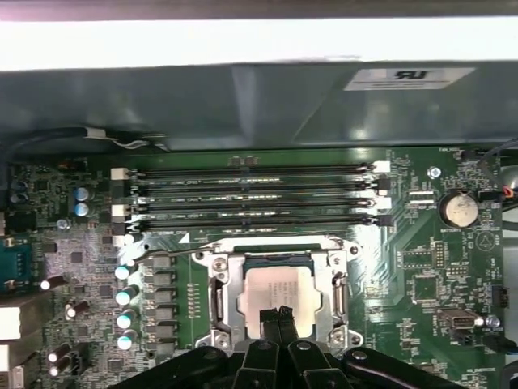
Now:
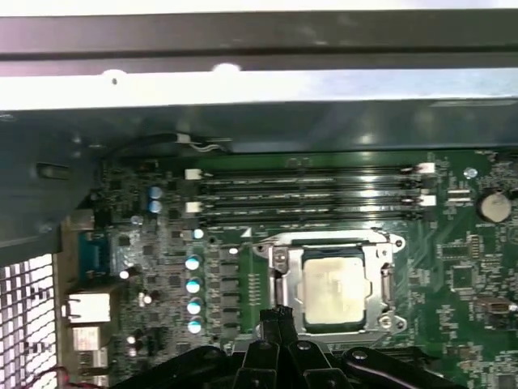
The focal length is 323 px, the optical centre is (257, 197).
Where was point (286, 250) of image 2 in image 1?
[227, 257]
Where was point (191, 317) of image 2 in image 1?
[123, 331]
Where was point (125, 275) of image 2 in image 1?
[46, 285]
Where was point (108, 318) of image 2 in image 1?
[19, 335]
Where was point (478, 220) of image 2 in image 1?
[443, 225]
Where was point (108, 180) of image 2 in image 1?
[32, 180]
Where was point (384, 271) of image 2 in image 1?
[336, 281]
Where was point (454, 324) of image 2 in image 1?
[416, 339]
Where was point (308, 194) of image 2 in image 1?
[253, 196]
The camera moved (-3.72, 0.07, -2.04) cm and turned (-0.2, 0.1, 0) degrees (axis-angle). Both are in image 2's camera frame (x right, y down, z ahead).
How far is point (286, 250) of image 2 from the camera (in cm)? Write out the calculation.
Same point in image 1: (227, 257)
Lens distortion: small
Without the rotation = (227, 257) rotated by (0.2, -0.1, 0) degrees = (226, 256)
Disparity in x = 226 - 286 = -60 px
Pixels from centre = 226 - 257 = -31 px
Depth = (focal length * move right - pixels from centre * move ahead) / disparity = (323 * (-3.72) - (-31) * (-2.04)) / (-60) = (-1201.56 - 63.24) / (-60) = -1264.8 / (-60) = 21.1 cm
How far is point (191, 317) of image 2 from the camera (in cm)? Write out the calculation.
Same point in image 1: (123, 331)
Lens distortion: small
Without the rotation = (123, 331) rotated by (0.2, -0.1, 0) degrees = (123, 330)
Disparity in x = 123 - 191 = -68 px
Pixels from centre = 123 - 257 = -134 px
Depth = (focal length * move right - pixels from centre * move ahead) / disparity = (323 * (-3.72) - (-134) * (-2.04)) / (-68) = (-1201.56 - 273.36) / (-68) = -1474.92 / (-68) = 21.7 cm
